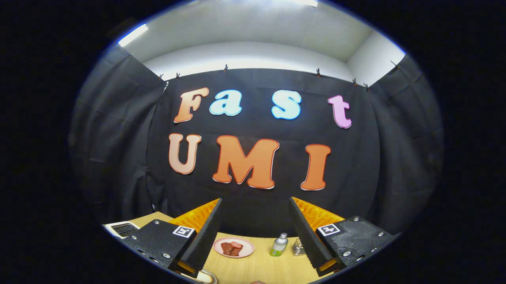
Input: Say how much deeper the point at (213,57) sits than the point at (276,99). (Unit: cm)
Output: 35.4 cm.
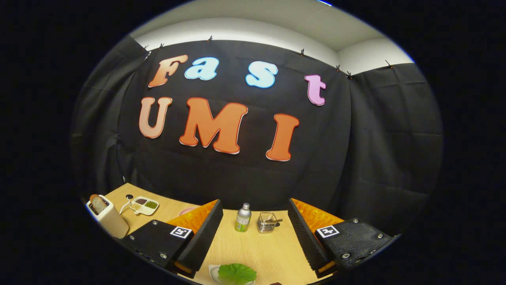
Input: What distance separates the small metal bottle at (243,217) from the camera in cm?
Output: 44.9 cm.
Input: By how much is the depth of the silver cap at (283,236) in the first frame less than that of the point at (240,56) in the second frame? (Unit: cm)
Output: 27.1 cm.
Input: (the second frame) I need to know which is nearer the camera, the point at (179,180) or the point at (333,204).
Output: The point at (179,180).
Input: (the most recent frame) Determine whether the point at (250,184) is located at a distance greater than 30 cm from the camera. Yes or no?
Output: Yes.
